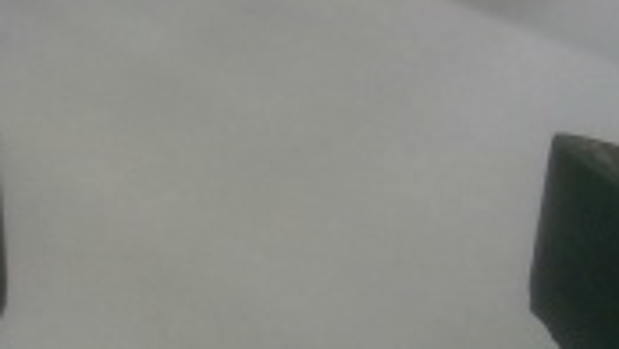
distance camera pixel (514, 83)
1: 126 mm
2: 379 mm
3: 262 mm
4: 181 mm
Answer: 3
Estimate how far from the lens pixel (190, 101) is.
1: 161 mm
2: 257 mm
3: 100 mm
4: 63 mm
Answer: 2
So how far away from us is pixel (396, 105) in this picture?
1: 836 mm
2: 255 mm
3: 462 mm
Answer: 2
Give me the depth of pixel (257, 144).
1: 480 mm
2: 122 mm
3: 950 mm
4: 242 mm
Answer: 4
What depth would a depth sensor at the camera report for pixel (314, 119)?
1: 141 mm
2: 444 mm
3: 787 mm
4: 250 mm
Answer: 4
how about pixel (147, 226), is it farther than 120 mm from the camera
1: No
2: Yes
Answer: 2
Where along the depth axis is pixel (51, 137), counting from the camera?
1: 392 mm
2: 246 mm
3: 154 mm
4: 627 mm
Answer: 2
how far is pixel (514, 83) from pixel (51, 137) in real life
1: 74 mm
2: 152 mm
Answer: 2
